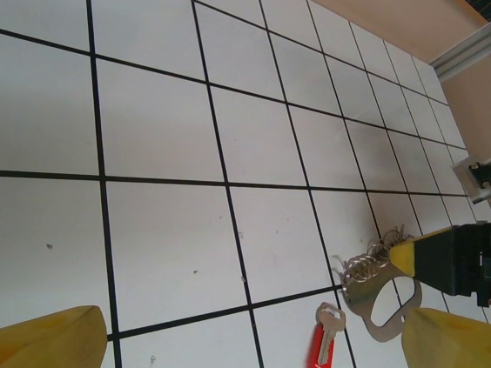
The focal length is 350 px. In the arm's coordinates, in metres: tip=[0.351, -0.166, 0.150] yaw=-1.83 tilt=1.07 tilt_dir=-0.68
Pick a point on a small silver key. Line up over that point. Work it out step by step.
Small silver key: pixel (332, 324)
Spot straight below the gripper: (105, 348)
Offset right in the image ≈ 0.186 m
Offset up in the image ≈ 0.025 m
Image right, in the arm's axes = (cos(yaw), sin(yaw)) = (cos(-1.83), sin(-1.83)) = (-0.256, -0.967)
Image up, in the arm's axes = (-sin(yaw), cos(yaw)) = (0.967, -0.256)
Move = offset right · image right + offset up · image up = 0.186 · (-0.256, -0.967) + 0.025 · (0.967, -0.256) = (-0.023, -0.186) m
Target = tip + move = (0.351, -0.166) + (-0.023, -0.186) = (0.328, -0.352) m
Length of the move = √((-0.023)² + (-0.186)²) = 0.187 m
Lined up to begin with (within 0.02 m)? 0.187 ≥ 0.02, so no
